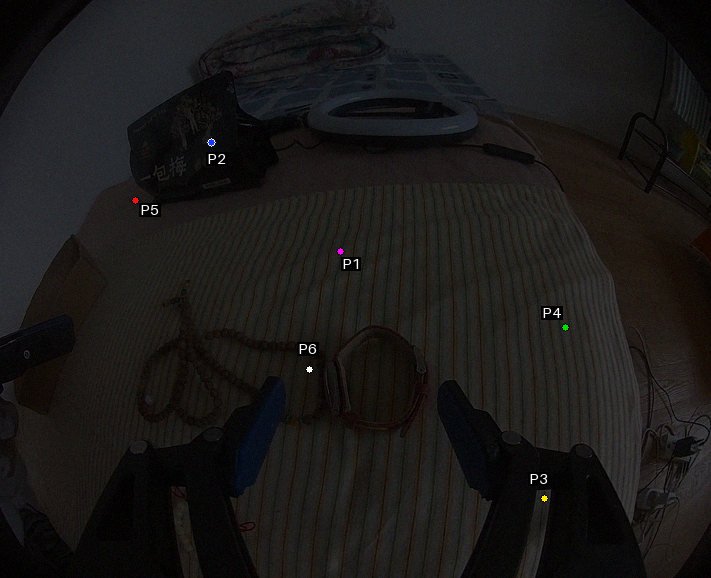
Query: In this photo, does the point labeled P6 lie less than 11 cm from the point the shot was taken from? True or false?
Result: false
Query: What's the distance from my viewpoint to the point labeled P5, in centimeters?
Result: 37.7 cm
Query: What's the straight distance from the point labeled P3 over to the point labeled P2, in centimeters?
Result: 44.4 cm
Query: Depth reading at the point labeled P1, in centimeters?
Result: 21.0 cm
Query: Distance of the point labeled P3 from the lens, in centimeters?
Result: 10.6 cm
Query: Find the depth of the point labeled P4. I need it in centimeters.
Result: 15.4 cm
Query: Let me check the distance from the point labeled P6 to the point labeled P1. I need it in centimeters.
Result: 9.4 cm
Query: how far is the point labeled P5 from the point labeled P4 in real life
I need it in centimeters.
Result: 67.0 cm
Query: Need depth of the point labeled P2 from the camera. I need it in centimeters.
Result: 24.4 cm
